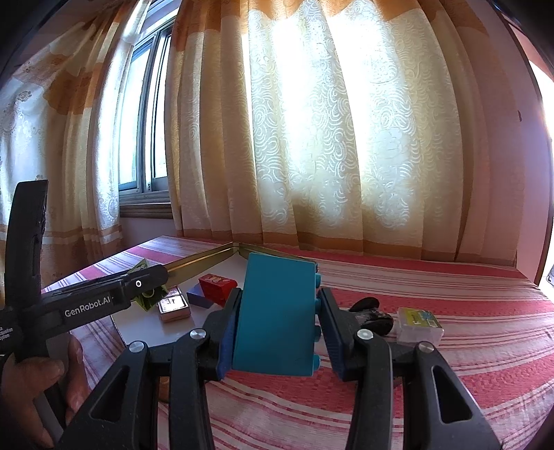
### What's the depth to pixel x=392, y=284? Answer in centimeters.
35 cm

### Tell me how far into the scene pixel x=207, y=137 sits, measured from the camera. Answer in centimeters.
50 cm

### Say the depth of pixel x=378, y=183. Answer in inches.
17 in

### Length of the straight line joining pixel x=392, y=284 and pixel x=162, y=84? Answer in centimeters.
123 cm

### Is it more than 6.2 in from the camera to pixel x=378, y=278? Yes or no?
yes

